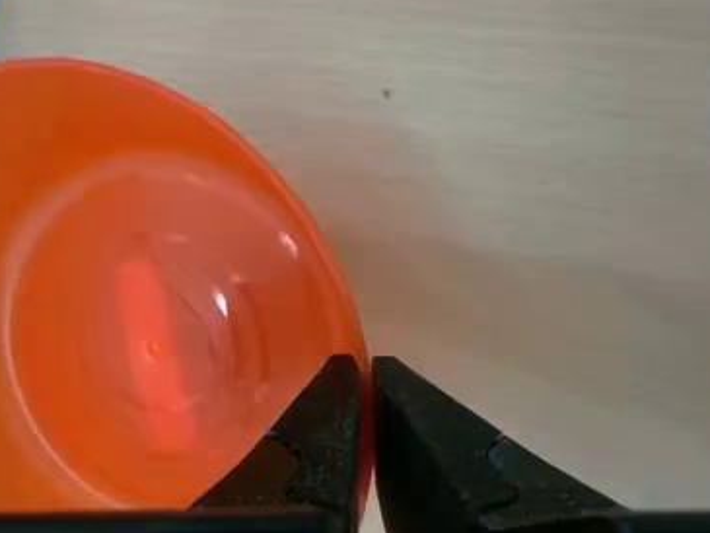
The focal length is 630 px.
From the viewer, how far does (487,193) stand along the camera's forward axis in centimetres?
14.9

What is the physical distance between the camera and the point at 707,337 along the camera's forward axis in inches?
5.47

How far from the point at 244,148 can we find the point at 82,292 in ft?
0.179

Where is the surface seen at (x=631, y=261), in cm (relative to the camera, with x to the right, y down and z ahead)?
(6.0, -0.1, 14.2)

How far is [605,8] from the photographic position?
14.1 centimetres

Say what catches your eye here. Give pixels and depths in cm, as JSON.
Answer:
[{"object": "shelf board", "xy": [613, 152], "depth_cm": 14.2}, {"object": "small red bowl", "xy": [69, 290], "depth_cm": 14.4}]

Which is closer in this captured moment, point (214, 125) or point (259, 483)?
point (259, 483)

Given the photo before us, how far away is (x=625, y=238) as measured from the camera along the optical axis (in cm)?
14.2

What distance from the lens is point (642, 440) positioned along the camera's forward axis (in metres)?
0.143

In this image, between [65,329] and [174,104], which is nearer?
[174,104]

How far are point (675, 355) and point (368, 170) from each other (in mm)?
80

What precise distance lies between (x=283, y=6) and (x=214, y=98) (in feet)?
0.094

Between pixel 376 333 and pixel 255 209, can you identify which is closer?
pixel 255 209

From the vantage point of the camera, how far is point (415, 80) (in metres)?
0.151

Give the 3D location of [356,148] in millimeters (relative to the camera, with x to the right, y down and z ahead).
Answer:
(0, -29, 155)

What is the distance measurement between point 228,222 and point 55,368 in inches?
2.23

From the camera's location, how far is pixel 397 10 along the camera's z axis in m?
0.151

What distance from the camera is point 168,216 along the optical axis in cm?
13.8
